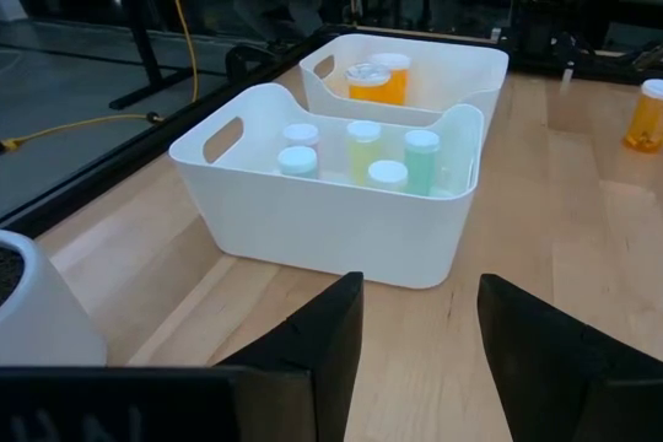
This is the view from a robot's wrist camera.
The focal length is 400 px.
- L/R offset from the jaws to the white pot located at (43,330): Left: 16.0 cm.
- fingers-to-white pot located at (43,330) vertical offset, gripper frame: Down: 4.7 cm.
- range to the white pot located at (43,330): 17.2 cm.
